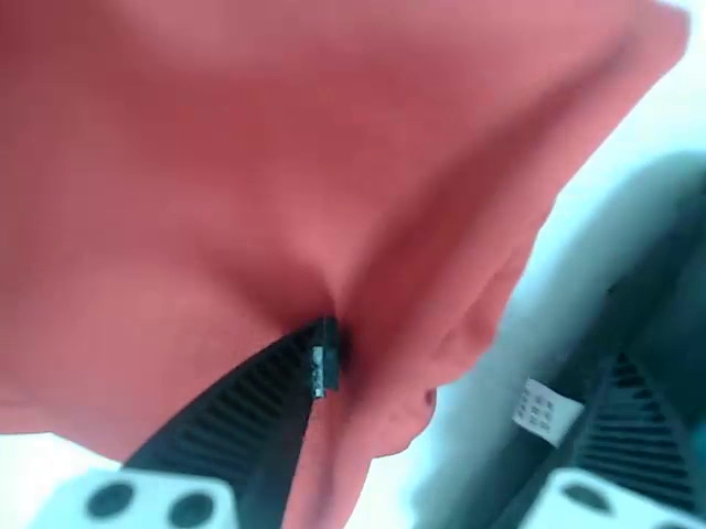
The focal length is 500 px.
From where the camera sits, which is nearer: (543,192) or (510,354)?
(543,192)

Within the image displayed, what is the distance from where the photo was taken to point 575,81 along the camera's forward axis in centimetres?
11.1

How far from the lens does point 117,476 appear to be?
0.244 feet

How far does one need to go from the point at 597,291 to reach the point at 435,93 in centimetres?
7.0

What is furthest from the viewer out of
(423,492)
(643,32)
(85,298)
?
(423,492)

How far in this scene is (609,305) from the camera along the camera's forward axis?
0.453 feet

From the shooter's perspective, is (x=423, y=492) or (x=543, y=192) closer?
(x=543, y=192)

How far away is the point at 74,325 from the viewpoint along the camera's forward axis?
0.137 m

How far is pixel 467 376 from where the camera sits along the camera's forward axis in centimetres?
15.0

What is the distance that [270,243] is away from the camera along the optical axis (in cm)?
13.0

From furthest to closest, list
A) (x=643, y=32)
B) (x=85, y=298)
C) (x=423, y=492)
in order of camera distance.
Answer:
(x=423, y=492), (x=85, y=298), (x=643, y=32)

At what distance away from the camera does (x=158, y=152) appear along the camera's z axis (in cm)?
12.3

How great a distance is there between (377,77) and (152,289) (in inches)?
3.22

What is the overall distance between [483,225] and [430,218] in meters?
0.013

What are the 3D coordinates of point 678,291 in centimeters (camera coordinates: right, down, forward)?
(7.3, 0.6, 11.6)

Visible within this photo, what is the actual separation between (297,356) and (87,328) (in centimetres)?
6.5

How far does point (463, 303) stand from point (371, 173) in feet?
0.134

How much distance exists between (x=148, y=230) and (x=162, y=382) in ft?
0.149

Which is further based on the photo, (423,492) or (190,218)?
(423,492)

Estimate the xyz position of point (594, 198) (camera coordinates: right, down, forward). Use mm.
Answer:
(58, -17, 127)

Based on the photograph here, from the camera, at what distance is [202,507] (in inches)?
2.87

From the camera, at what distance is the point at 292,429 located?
0.341 ft

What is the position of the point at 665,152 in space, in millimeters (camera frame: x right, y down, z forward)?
(73, -27, 121)
